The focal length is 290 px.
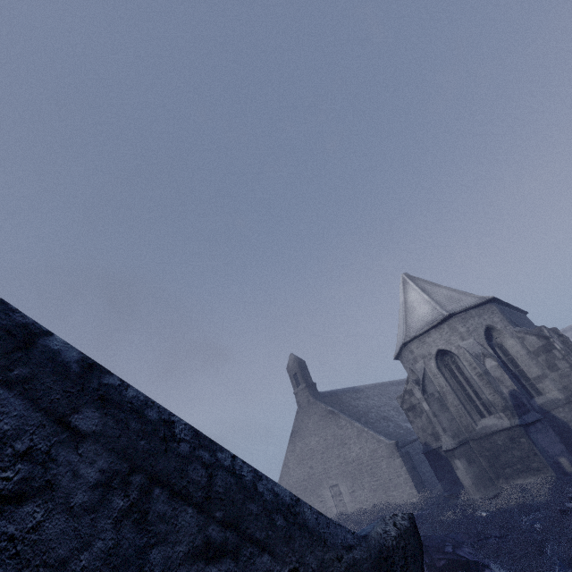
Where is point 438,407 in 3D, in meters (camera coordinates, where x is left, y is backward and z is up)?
(-7.57, -14.21, -6.02)

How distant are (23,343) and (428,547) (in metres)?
12.0

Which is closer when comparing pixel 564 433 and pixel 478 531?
pixel 478 531

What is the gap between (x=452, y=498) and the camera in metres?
14.7

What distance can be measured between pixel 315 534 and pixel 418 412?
1830 cm

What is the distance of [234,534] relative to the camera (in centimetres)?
122

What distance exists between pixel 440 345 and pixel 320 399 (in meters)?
13.7

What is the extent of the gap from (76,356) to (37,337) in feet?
0.59

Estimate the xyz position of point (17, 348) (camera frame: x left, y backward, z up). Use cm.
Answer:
(115, -122, -26)

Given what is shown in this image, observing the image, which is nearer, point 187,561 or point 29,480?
point 29,480

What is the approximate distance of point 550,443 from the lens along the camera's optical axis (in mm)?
10867

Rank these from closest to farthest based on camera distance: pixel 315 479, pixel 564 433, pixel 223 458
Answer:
pixel 223 458 < pixel 564 433 < pixel 315 479

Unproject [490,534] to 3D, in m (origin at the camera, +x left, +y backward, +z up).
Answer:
(-6.37, -8.91, -7.73)

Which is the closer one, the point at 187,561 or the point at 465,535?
the point at 187,561

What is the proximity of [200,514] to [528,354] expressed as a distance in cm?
1750

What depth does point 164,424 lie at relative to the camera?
4.55 feet

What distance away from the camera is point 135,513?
1.08m

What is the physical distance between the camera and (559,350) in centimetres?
1285

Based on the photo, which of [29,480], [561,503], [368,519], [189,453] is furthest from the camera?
[368,519]

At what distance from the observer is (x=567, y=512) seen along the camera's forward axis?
26.4 ft

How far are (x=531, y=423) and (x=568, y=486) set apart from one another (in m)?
2.07

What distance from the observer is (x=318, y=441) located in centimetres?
2388

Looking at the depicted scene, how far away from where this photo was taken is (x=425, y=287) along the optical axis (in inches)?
706
